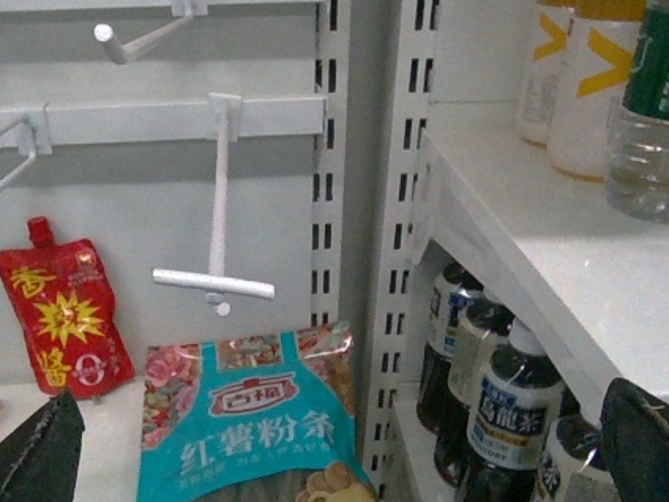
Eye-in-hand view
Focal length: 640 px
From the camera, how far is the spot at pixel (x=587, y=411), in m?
Around 0.293 metres

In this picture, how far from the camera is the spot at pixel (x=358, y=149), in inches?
Around 23.0 inches

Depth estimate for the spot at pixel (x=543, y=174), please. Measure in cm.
Around 46.0 centimetres

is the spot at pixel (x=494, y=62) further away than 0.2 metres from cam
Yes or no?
Yes

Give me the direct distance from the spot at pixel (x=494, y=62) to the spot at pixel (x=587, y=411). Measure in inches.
Around 13.3 inches

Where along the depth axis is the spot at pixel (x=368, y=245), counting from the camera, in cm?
Around 63.8 centimetres

